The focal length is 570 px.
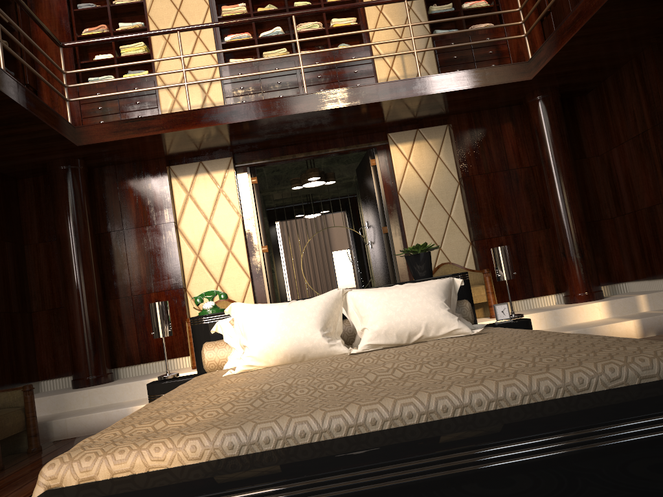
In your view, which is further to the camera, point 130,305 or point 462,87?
point 130,305

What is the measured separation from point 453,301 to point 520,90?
3228mm

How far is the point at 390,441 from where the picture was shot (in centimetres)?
105

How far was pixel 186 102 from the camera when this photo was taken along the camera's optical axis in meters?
5.46

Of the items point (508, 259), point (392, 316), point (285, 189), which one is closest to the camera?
point (392, 316)

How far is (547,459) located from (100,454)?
855 mm

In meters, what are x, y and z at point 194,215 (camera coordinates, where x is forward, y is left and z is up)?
(5.35, 1.27, 0.30)

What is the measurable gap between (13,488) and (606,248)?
5003 millimetres

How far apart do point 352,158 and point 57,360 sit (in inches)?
150

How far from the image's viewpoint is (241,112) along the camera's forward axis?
15.5ft

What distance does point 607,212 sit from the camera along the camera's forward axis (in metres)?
5.41

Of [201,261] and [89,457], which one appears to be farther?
[201,261]

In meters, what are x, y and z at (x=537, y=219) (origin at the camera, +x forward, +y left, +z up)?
(5.38, -1.93, 0.27)

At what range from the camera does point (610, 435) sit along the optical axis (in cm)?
95

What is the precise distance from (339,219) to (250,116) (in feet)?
9.29

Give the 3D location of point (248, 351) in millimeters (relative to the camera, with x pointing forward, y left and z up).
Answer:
(2330, 335, -417)

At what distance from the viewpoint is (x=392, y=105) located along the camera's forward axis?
4922mm

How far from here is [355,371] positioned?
1.67 metres

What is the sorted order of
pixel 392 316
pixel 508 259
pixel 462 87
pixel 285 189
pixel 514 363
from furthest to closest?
pixel 285 189, pixel 462 87, pixel 508 259, pixel 392 316, pixel 514 363

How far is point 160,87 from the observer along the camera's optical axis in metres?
4.75

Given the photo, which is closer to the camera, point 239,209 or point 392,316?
point 392,316

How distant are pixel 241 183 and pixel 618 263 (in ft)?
11.9

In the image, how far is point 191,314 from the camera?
524 centimetres
